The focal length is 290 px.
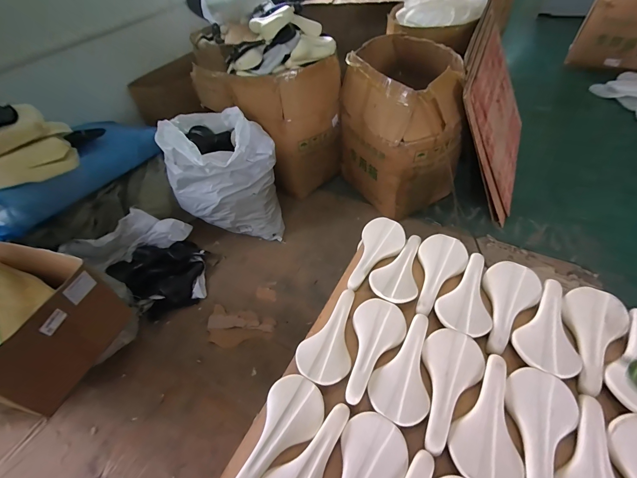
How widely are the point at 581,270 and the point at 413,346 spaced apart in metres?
1.341

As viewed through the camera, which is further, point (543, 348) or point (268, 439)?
point (543, 348)

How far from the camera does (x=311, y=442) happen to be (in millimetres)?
615

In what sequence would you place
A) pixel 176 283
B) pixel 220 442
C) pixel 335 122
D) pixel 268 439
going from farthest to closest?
pixel 335 122 > pixel 176 283 > pixel 220 442 > pixel 268 439

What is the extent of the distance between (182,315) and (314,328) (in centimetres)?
104.8

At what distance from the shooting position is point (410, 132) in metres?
1.394

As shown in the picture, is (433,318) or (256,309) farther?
(256,309)

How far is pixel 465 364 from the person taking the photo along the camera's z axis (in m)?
0.682

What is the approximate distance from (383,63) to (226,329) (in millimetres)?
1791

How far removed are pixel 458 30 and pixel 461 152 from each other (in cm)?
68.3

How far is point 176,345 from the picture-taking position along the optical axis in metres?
1.460

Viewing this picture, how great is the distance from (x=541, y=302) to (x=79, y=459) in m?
1.795

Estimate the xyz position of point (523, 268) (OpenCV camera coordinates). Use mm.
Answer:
(582, 84, 824)

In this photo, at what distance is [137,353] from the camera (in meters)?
1.425

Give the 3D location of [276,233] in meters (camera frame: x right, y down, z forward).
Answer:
(-0.266, -0.034, 1.834)

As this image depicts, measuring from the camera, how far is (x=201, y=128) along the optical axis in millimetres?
1575

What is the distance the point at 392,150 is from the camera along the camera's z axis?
1.467m

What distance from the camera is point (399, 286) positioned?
82.6cm

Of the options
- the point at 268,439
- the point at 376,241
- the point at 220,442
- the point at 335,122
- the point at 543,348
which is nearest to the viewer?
the point at 268,439

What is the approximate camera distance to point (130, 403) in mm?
1306

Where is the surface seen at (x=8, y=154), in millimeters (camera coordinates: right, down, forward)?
(-1563, -427, 1466)

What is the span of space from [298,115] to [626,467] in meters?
1.735
